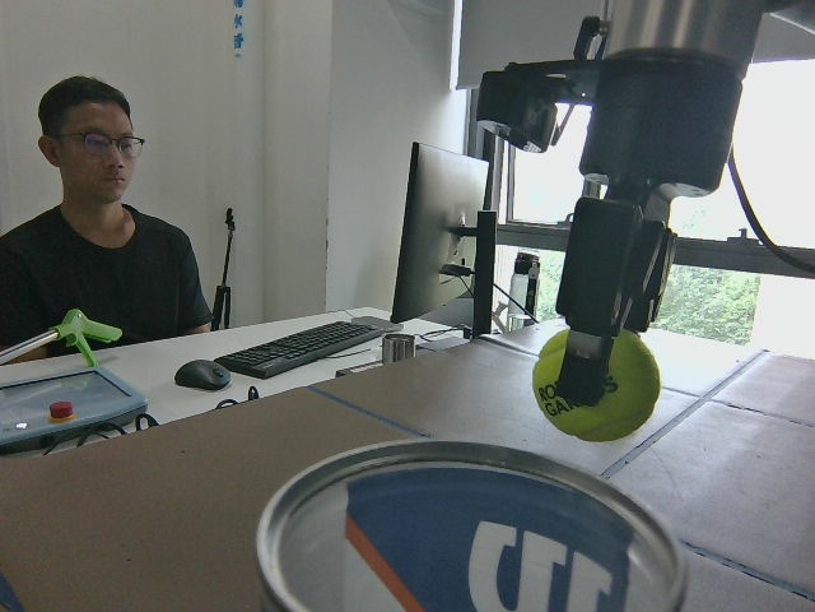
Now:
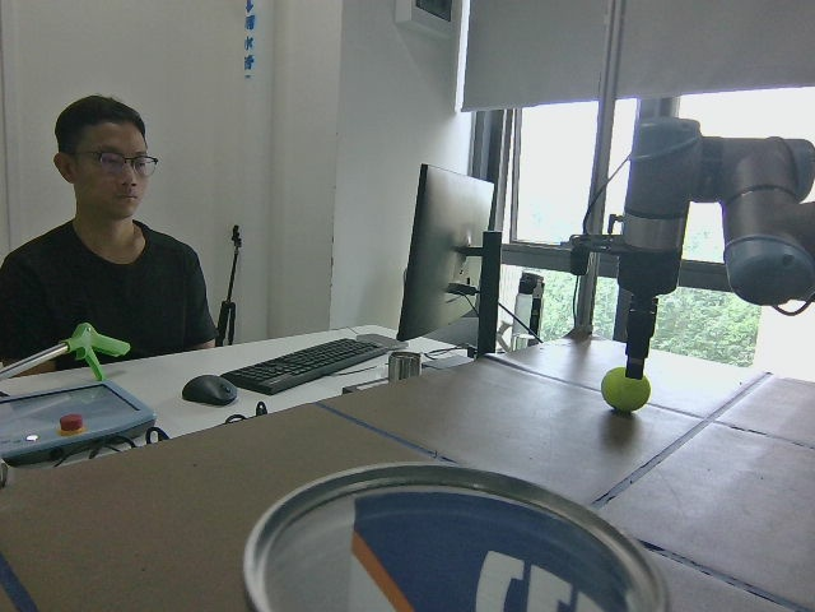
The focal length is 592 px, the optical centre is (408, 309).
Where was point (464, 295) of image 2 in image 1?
[458, 276]
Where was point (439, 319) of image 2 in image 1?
[434, 300]
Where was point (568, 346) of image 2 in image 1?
[564, 326]
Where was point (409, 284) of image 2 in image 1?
[402, 266]
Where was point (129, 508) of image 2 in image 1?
[116, 496]
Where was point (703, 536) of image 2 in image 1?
[699, 516]
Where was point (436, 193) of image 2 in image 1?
[428, 172]
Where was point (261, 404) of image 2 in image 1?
[253, 389]
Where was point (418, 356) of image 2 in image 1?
[412, 338]
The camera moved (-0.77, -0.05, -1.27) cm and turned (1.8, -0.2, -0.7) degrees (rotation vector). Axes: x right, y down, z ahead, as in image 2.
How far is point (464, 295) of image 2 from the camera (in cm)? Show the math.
In image 1: (458, 276)
Lens distortion: small
With the camera's turn undone = (458, 276) rotated by (-1.8, 0.2, 0.7) degrees = (460, 295)
Disparity in x = 460 − 464 = -4 px, too small to triangulate
Depth by eye ≈ 131.5 cm
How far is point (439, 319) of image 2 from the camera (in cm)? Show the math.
In image 1: (434, 300)
Lens distortion: small
With the camera's turn undone = (434, 300) rotated by (-1.8, 0.2, 0.7) degrees = (436, 319)
Disparity in x = 436 − 439 = -3 px, too small to triangulate
Depth by eye ≈ 121.5 cm
